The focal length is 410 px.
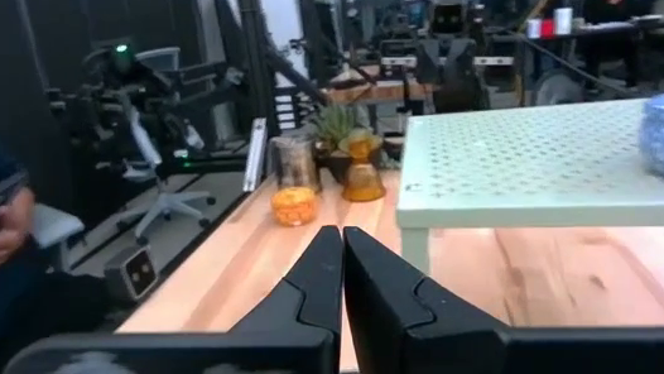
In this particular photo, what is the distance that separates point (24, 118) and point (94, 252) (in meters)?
0.77

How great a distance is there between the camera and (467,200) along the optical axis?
227 mm

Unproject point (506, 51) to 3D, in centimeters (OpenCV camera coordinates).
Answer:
(23.0, -17.9, 54.8)

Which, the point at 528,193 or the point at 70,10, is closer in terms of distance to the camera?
the point at 528,193

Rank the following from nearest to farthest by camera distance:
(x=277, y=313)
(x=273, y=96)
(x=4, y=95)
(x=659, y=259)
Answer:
(x=277, y=313)
(x=659, y=259)
(x=273, y=96)
(x=4, y=95)

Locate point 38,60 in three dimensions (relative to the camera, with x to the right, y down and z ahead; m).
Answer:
(-1.542, -0.666, 2.049)

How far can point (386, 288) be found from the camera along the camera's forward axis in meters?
0.07

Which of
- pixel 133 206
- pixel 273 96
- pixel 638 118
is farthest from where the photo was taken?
pixel 133 206

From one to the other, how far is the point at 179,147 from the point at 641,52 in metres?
3.81

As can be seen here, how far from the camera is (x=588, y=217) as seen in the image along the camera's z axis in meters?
0.21

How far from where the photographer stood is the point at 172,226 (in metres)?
2.41

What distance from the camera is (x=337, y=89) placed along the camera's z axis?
175.1cm

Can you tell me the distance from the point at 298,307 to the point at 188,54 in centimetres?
363.0

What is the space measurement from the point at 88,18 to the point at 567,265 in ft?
9.27

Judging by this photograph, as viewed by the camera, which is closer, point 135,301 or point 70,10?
point 135,301

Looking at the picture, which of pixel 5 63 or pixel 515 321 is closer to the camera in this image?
pixel 515 321

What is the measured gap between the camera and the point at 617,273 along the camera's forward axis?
1.305ft

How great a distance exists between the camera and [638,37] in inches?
126.50

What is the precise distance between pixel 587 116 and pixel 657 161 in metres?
0.15

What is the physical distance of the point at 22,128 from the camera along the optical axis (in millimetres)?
1949

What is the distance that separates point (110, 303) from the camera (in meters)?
0.42

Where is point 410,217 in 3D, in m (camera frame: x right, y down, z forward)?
(0.042, 0.017, 0.225)

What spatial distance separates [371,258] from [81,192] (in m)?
2.64
